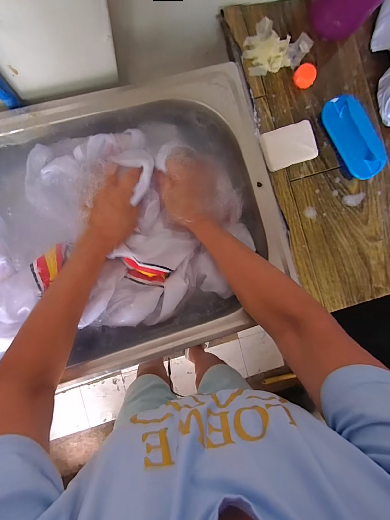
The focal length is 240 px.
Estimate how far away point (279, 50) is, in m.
0.367
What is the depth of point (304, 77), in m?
0.374
